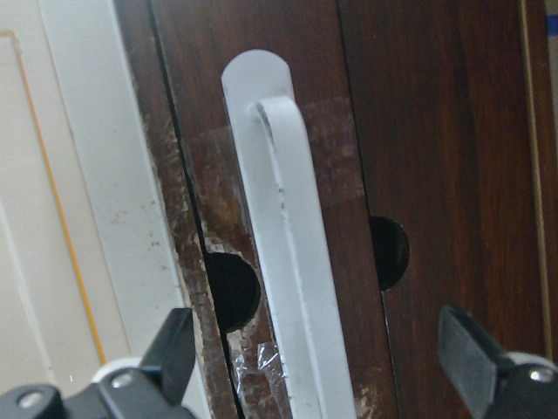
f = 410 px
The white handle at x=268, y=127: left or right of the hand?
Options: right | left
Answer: left
